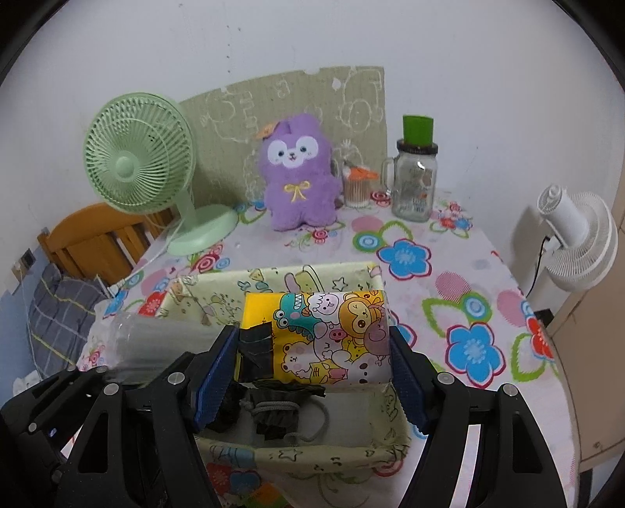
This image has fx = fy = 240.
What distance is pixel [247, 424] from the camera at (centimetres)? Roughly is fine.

19

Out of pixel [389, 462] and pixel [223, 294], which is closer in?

pixel [389, 462]

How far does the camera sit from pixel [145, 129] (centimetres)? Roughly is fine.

24

